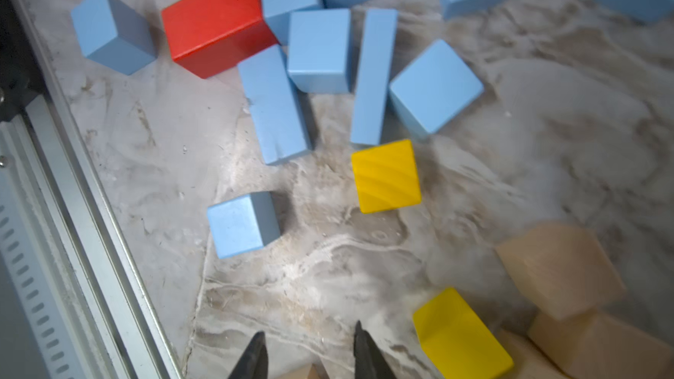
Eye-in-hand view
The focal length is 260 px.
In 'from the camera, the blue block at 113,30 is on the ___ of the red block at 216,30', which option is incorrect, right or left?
right
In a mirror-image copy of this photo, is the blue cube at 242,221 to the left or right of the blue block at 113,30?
left
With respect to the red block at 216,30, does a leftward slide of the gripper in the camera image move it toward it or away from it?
toward it
